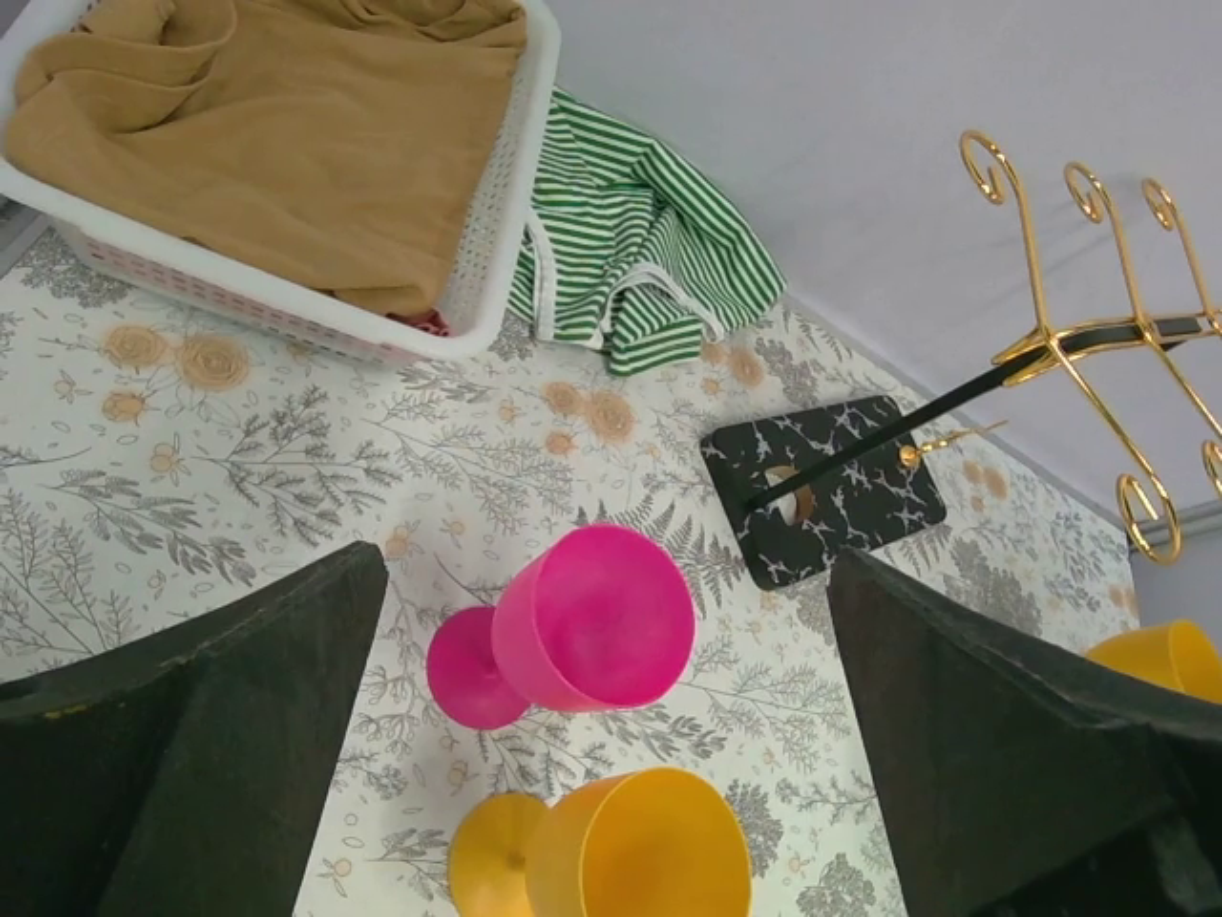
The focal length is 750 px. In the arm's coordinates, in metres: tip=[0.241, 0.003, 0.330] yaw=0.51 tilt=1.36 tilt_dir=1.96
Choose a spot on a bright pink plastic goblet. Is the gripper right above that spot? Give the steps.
Bright pink plastic goblet: at (592, 629)
Spot straight below the gripper: (312, 730)
Offset right in the image ≈ 0.123 m
Offset up in the image ≈ 0.052 m
Image right, in the arm's axes = (cos(yaw), sin(yaw)) = (cos(0.51), sin(0.51)) = (0.873, 0.488)
Image up, in the arm's axes = (-sin(yaw), cos(yaw)) = (-0.488, 0.873)
Move = offset right × image right + offset up × image up = 0.123 × (0.873, 0.488) + 0.052 × (-0.488, 0.873) = (0.082, 0.105) m
Goal = tip + move = (0.241, 0.003) + (0.082, 0.105) = (0.323, 0.108) m
Distance to move = √(0.082² + 0.105²) = 0.133 m
Lined up (within 0.02 m)? 0.133 ≥ 0.02, so no
